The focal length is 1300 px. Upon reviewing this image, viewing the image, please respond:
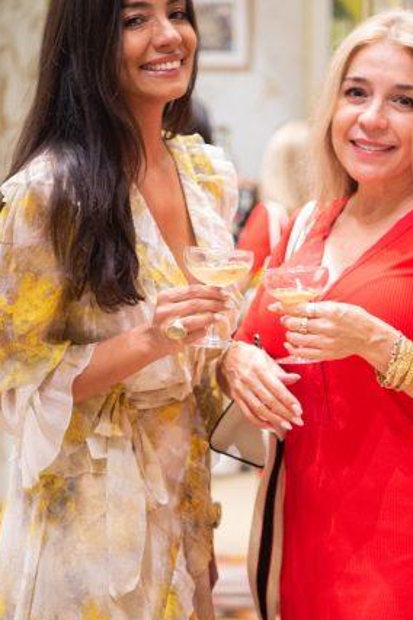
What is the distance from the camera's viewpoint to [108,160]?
2.26 meters

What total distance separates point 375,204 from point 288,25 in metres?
1.49

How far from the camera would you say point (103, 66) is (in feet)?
7.45

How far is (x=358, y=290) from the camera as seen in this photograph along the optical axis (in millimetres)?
2295

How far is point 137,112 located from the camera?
7.90 feet

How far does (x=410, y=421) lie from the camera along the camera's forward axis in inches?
89.1

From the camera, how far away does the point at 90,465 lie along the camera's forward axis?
2.28 meters

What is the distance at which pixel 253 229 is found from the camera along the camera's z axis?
131 inches

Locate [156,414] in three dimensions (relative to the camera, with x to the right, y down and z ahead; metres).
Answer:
(-0.09, 0.19, 2.36)

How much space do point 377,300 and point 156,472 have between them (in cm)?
49

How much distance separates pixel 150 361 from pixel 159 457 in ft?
0.76

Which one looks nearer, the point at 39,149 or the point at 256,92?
the point at 39,149

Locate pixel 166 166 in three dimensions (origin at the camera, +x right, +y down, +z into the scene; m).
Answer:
(-0.08, -0.27, 2.51)

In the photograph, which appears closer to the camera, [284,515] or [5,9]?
[284,515]

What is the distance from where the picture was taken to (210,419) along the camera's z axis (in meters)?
2.50

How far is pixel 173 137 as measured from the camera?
2600 millimetres

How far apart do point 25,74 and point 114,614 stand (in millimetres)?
1936

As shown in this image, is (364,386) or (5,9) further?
(5,9)

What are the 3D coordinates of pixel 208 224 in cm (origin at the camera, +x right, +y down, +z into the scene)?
(0, -16, 248)

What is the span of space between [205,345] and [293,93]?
1730 mm
